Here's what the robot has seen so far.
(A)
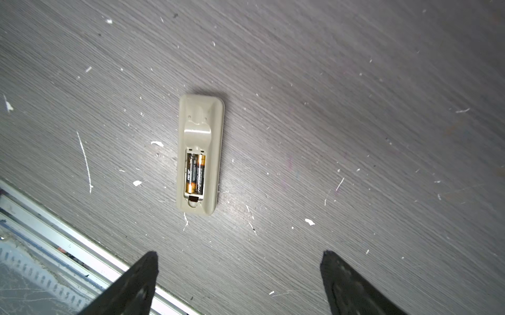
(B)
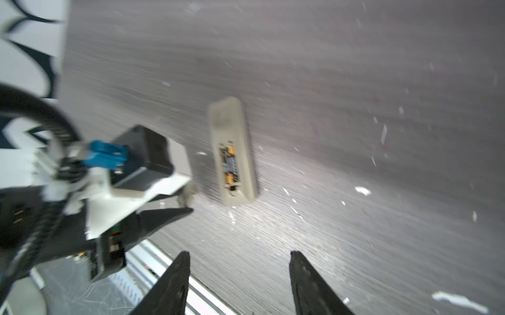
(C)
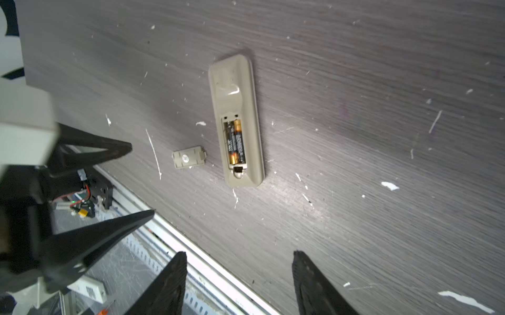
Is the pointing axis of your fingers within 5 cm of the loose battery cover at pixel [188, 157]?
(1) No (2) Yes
(1)
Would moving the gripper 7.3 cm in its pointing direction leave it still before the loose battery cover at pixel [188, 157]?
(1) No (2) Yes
(2)
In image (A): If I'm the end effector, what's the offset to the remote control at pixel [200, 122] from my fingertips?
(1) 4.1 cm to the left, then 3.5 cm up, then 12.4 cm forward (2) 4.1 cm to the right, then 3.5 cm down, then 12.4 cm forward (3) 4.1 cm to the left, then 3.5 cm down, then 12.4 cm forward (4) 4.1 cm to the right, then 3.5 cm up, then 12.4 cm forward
(1)
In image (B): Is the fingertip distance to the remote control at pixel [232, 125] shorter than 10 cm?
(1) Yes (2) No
(2)
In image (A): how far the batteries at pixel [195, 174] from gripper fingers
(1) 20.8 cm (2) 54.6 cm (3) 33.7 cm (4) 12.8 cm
(4)
